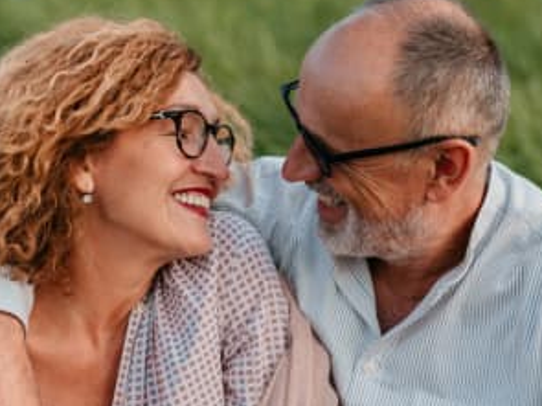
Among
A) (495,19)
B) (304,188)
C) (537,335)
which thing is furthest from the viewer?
(495,19)

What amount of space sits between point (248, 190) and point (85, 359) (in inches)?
23.3

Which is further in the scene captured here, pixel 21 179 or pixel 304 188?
pixel 304 188

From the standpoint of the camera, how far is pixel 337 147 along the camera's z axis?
247cm

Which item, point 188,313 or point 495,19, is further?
point 495,19

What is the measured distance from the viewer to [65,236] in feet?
8.15

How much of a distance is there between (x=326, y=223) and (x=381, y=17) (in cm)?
45

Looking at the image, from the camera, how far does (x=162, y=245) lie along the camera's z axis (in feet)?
8.03

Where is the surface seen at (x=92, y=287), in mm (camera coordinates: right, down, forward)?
(-363, 172, 2546)

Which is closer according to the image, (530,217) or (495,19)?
(530,217)

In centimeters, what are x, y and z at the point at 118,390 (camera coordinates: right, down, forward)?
(-30, 37, 247)

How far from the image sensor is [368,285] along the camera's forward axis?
8.44ft

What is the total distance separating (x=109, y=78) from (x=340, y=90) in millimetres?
449

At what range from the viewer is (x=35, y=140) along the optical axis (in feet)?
7.80

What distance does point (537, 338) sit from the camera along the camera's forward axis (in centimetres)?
233

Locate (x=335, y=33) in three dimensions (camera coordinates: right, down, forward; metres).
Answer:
(0.13, -0.33, 2.45)

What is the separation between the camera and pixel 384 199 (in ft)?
8.06

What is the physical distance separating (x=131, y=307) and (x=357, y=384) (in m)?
0.49

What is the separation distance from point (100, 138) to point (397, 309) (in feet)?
2.35

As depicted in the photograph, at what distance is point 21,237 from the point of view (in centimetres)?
242

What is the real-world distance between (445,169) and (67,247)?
77 cm

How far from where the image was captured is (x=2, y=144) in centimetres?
238

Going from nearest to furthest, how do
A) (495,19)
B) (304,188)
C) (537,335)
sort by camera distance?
(537,335) < (304,188) < (495,19)
